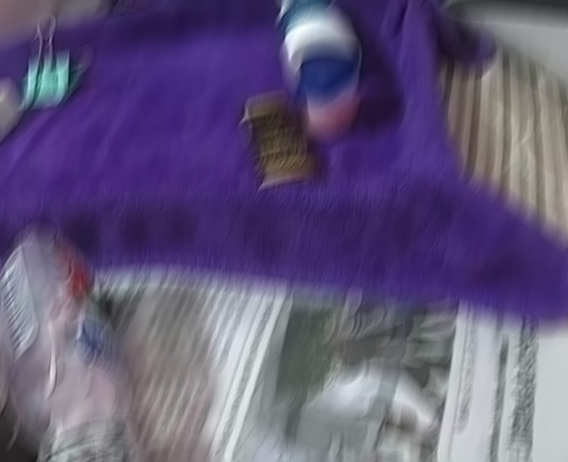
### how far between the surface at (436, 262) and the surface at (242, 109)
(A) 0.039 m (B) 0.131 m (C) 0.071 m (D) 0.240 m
(B)

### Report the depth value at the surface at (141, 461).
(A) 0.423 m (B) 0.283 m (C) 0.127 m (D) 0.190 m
(C)

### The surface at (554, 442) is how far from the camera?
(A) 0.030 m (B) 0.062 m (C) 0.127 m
(C)

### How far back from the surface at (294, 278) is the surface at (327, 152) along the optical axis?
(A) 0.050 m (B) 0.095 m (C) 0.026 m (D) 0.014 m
(A)

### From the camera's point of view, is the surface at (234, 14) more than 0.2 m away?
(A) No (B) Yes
(B)

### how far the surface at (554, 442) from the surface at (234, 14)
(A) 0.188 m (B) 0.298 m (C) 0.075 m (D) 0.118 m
(B)

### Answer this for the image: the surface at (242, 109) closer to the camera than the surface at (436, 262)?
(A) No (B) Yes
(A)

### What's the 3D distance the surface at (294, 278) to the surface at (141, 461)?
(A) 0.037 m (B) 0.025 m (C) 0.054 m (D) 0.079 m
(D)

